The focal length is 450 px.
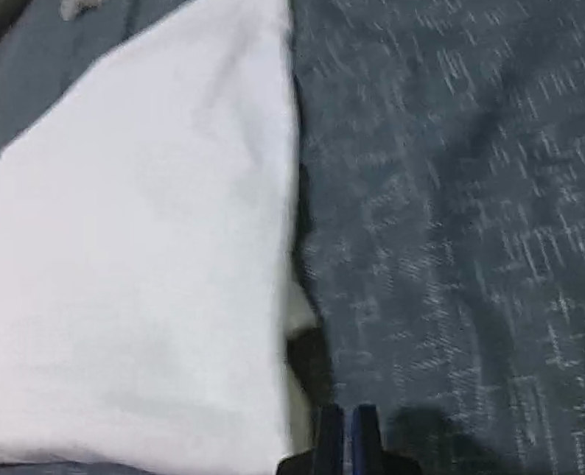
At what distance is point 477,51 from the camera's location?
0.179 metres

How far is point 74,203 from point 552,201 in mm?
317

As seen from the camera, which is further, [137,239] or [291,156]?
[137,239]

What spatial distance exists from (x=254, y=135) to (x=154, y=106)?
0.110 metres

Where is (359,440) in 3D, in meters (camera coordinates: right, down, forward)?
(0.015, 0.048, 0.099)

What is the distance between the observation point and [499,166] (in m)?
0.153

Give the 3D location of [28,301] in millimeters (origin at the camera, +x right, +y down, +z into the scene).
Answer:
(-219, 44, 327)

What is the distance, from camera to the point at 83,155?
1.108 ft

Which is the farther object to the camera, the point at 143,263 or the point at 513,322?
the point at 143,263

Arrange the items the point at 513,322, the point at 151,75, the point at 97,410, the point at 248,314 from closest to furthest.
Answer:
1. the point at 513,322
2. the point at 248,314
3. the point at 97,410
4. the point at 151,75

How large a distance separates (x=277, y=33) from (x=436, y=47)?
4.18 inches

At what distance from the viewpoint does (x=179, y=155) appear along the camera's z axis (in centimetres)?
26.5

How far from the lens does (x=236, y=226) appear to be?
0.700 ft

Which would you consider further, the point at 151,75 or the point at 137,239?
the point at 151,75

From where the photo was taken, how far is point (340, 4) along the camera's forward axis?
24.3cm

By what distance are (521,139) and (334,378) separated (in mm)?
114

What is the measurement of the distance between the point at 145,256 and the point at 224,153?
0.239ft

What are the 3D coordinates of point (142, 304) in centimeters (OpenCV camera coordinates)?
(-8.2, 3.4, 23.8)

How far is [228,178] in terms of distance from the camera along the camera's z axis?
231 millimetres

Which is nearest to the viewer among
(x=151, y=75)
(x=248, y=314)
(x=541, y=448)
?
(x=541, y=448)

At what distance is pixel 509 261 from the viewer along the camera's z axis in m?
0.138

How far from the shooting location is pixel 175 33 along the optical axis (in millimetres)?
320

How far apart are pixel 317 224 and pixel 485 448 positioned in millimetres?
111
